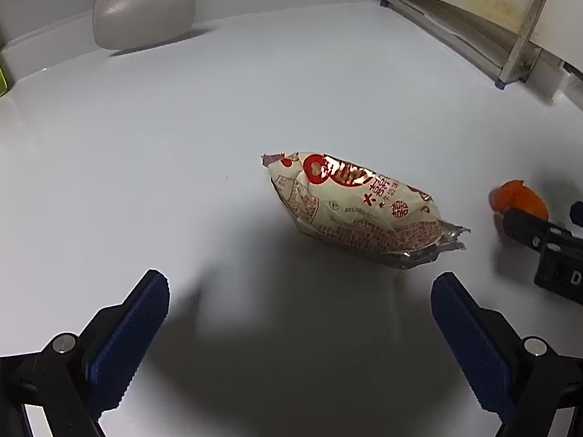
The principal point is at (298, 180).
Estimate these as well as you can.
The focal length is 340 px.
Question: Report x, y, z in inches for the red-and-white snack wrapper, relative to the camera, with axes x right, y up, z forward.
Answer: [0.9, -0.5, 7.0]

